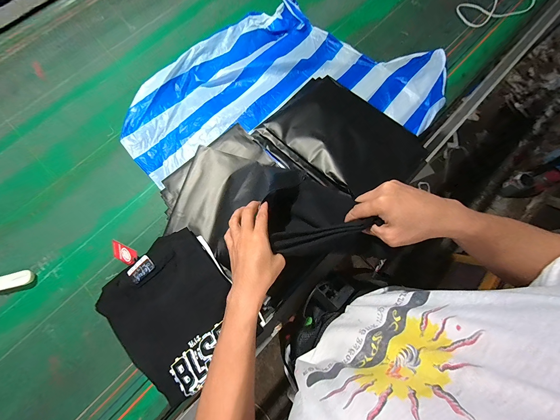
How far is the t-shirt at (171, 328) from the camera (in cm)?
50.4
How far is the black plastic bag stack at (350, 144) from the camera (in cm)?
61.5
